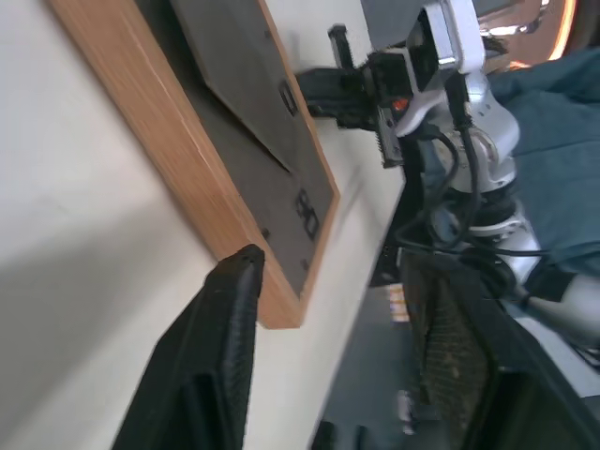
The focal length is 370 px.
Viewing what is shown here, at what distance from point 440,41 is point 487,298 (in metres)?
0.189

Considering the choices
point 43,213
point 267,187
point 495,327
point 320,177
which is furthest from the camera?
point 320,177

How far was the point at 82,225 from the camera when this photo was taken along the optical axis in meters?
0.131

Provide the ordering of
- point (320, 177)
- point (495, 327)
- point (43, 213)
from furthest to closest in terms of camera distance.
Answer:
point (320, 177) > point (43, 213) > point (495, 327)

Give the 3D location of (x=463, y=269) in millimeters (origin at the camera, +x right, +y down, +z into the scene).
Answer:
(36, 10, 81)

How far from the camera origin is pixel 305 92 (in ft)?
0.920

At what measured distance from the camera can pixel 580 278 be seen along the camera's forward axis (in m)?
0.362

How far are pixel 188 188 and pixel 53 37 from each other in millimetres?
70

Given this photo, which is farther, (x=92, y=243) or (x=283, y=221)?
(x=283, y=221)

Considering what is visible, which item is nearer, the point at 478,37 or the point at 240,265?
the point at 240,265

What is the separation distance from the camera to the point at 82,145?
0.448 ft

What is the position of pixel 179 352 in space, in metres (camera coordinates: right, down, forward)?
(-0.021, 0.022, 0.064)

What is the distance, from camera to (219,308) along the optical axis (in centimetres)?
7.1

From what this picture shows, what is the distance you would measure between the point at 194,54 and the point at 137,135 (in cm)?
4.0

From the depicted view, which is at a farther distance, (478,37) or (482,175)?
(482,175)

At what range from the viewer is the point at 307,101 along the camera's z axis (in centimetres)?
28.3

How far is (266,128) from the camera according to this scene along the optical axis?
0.196m

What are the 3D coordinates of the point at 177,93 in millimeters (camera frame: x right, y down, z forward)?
(-45, -49, 136)

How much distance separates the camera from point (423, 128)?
30.1 centimetres

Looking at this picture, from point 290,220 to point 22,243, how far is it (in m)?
0.123

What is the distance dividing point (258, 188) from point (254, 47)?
3.52 inches

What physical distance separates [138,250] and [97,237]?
18mm

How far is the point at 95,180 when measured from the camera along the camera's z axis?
0.139 m
